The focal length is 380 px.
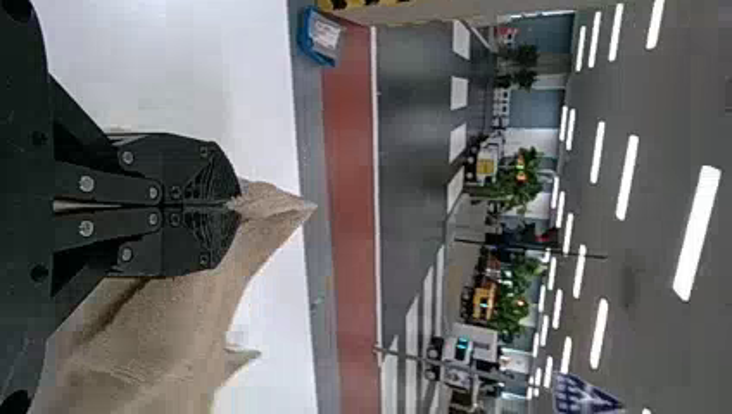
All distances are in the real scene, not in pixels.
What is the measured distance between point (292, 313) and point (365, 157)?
243.2 centimetres

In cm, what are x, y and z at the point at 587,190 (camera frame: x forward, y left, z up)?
(836.8, -499.3, 33.5)

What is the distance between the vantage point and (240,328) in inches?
18.48

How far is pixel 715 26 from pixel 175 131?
484.6 cm

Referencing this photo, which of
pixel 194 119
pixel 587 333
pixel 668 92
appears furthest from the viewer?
pixel 587 333

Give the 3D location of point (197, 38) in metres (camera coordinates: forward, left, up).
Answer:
(0.365, 0.166, 0.164)

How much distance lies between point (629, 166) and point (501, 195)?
333.0cm

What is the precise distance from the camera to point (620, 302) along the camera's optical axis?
5.348 meters

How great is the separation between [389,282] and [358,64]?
2.165 meters

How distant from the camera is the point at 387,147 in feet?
11.285

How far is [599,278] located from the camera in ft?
21.560

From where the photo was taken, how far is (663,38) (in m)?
4.640

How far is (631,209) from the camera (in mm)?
5268

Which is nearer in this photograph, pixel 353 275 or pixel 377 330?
pixel 353 275

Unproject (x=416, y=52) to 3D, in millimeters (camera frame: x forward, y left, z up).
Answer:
(4101, -558, 1683)

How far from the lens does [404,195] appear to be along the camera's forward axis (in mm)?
4135

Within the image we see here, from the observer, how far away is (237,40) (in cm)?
41.3

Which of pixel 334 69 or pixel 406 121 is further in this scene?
pixel 406 121

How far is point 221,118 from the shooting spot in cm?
40.6

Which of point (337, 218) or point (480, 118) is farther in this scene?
point (480, 118)

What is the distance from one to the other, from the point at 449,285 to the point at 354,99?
585.1 centimetres

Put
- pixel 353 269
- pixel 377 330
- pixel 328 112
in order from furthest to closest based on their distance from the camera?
pixel 377 330 > pixel 353 269 > pixel 328 112

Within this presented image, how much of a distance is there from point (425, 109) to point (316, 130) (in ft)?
9.389
